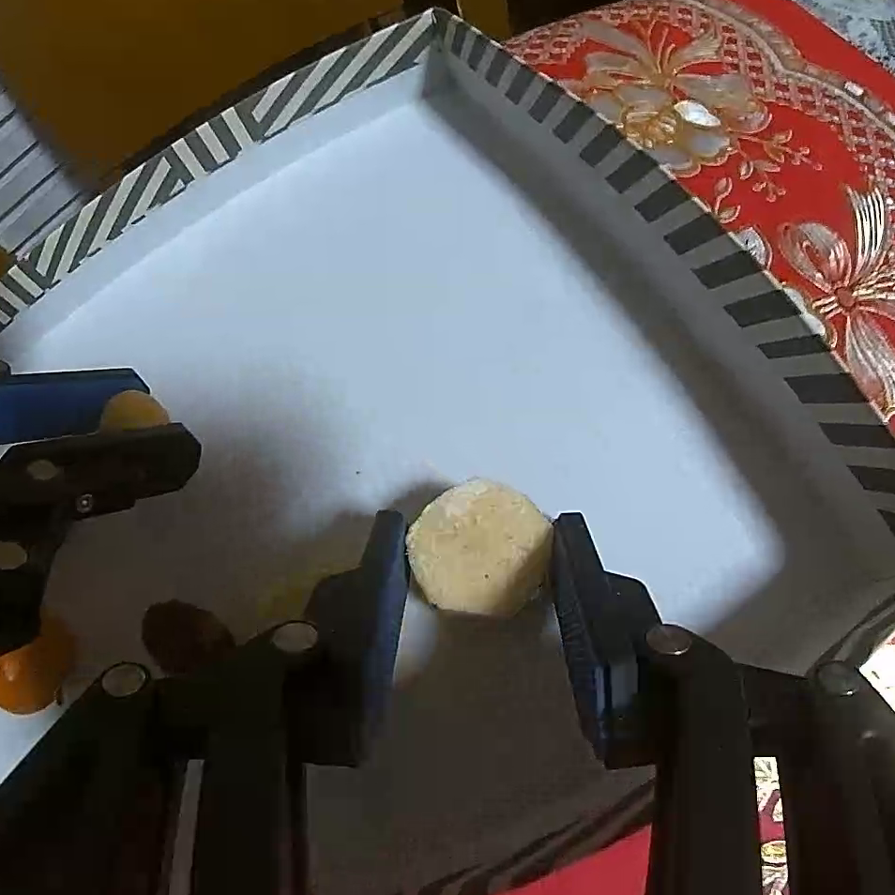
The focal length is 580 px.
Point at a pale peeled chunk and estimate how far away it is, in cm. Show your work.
Pixel: (479, 547)
Edge pixels: (467, 612), (489, 481)
Apparent span = √((489 − 467)² + (612 − 481)²) = 133 px
True span ≈ 2.8 cm
Distance from the camera = focal length × true span / apparent span = 580 × 2.8 / 133 = 12.2 cm
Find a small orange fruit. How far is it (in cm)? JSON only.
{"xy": [21, 683], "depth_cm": 10.7}
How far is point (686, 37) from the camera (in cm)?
20.8
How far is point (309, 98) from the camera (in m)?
0.182
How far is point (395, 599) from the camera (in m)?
0.098
